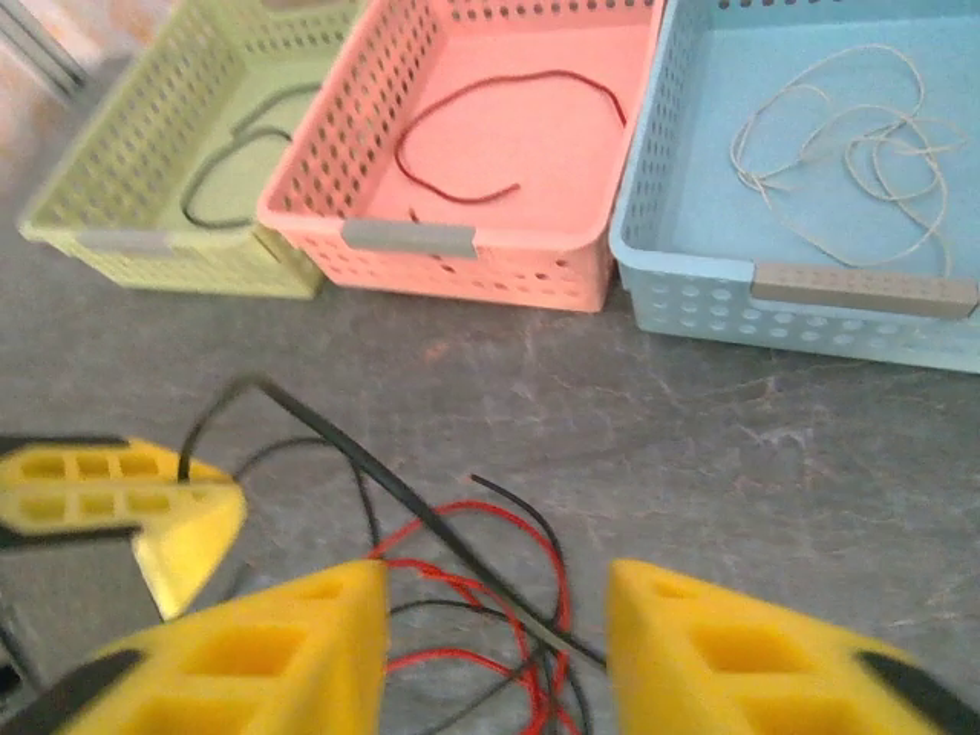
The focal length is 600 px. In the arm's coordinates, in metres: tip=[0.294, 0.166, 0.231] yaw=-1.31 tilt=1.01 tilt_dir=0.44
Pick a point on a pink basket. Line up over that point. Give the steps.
Pink basket: pixel (548, 137)
Going straight down, the gripper lands at: (631, 669)
Gap right in the image ≈ -0.018 m
Gap up in the image ≈ 0.346 m
Image right, in the arm's axes = (cos(yaw), sin(yaw)) = (cos(-1.31), sin(-1.31)) = (0.258, -0.966)
Image up, in the arm's axes = (-sin(yaw), cos(yaw)) = (0.966, 0.258)
Move = gap right · image right + gap up · image up = -0.018 · (0.258, -0.966) + 0.346 · (0.966, 0.258) = (0.330, 0.107) m
Target = tip + move = (0.294, 0.166) + (0.330, 0.107) = (0.624, 0.273) m
Length of the move = √(0.330² + 0.107²) = 0.347 m
Lined up before the move (within 0.02 m)? 0.347 ≥ 0.02, so no
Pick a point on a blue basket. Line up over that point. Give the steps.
Blue basket: pixel (712, 268)
Going straight down, the gripper lands at: (631, 669)
Gap right in the image ≈ 0.060 m
Gap up in the image ≈ 0.148 m
Image right, in the arm's axes = (cos(yaw), sin(yaw)) = (cos(-1.31), sin(-1.31)) = (0.258, -0.966)
Image up, in the arm's axes = (-sin(yaw), cos(yaw)) = (0.966, 0.258)
Move = gap right · image right + gap up · image up = 0.060 · (0.258, -0.966) + 0.148 · (0.966, 0.258) = (0.158, -0.020) m
Target = tip + move = (0.294, 0.166) + (0.158, -0.020) = (0.452, 0.146) m
Length of the move = √(0.158² + (-0.020)²) = 0.159 m
Lined up before the move (within 0.02 m)? 0.159 ≥ 0.02, so no
